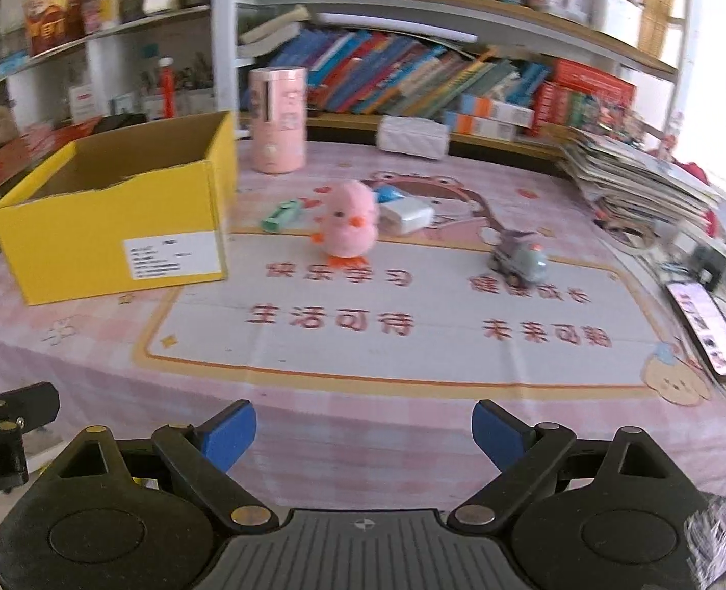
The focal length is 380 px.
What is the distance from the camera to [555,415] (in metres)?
0.242

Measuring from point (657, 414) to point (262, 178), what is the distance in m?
0.561

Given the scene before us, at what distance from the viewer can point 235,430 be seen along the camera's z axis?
0.107 metres

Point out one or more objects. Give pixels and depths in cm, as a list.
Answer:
- white block (406, 217): 40.2 cm

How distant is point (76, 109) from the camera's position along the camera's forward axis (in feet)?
2.375

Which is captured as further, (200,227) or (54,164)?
(54,164)

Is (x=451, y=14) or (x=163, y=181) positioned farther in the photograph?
(x=451, y=14)

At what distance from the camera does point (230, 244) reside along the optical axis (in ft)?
1.264

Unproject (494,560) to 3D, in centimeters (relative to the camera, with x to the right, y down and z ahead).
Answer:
(1.9, 3.8, 4.3)

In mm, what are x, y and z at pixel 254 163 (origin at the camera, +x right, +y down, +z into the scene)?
(-169, -206, 554)

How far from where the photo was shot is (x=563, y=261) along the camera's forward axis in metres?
0.411

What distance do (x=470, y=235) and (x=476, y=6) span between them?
496 mm

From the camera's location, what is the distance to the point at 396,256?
1.267 ft

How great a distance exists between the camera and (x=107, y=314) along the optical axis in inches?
11.39

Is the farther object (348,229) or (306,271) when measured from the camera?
(306,271)

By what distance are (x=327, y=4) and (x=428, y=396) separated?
0.794m

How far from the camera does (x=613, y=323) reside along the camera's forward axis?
32.8cm

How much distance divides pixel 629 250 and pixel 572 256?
120 mm
